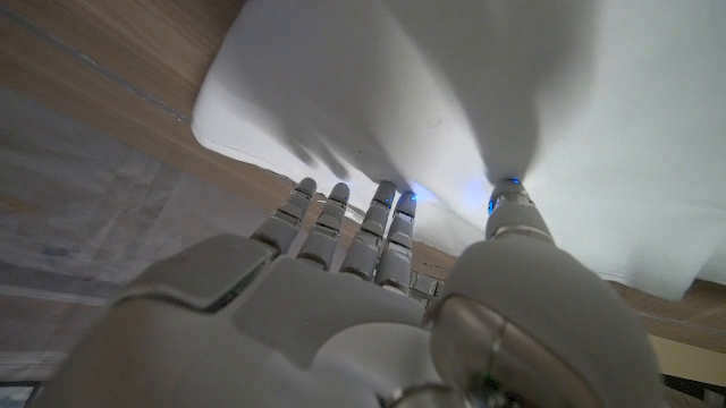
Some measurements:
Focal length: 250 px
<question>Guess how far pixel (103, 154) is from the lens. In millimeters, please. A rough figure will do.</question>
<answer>About 360 millimeters.</answer>
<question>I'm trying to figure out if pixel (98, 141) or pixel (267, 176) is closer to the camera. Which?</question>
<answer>Pixel (267, 176).</answer>
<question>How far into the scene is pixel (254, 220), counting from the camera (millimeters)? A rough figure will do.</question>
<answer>About 536 millimeters.</answer>
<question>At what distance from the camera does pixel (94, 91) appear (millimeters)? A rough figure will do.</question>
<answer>About 215 millimeters.</answer>
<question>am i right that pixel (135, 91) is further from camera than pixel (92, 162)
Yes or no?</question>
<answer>No.</answer>
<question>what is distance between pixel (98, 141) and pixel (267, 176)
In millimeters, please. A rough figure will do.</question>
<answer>About 282 millimeters.</answer>
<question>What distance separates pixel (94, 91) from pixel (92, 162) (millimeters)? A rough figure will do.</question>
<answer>About 206 millimeters.</answer>
